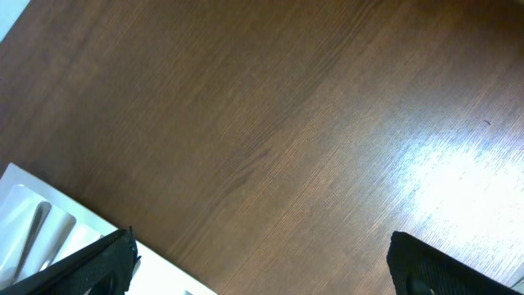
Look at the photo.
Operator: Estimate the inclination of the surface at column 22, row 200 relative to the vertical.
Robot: 17°.
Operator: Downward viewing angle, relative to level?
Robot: 88°.
